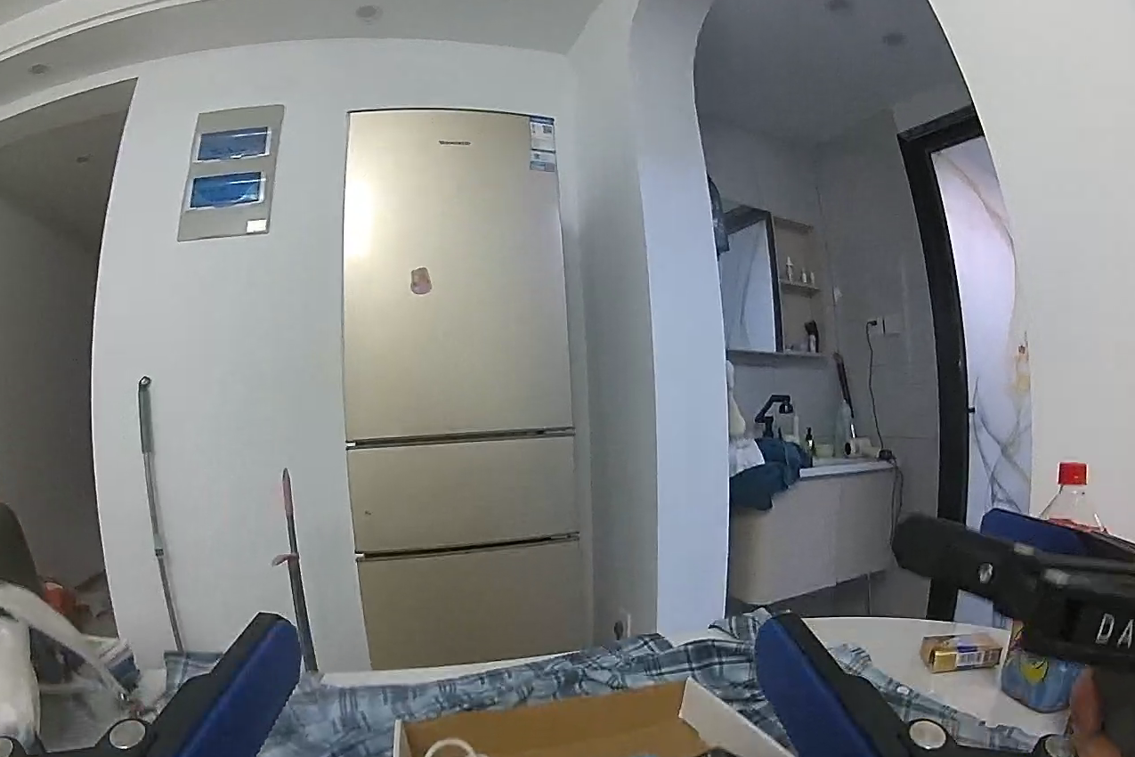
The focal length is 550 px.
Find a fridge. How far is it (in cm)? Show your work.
Position in the image: (452, 248)
Edges: (344, 392), (570, 377)
Apparent span = sqrt((570 - 344)^2 + (392 - 377)^2) = 226 px
True span ≈ 51.8 cm
Distance = focal length * true span / apparent span = 550 * 51.8 / 226 = 126.1 cm
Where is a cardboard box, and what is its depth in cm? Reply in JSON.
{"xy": [670, 722], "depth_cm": 41.6}
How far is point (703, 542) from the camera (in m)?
1.489
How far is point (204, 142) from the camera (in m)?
1.414
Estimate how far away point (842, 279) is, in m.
2.052
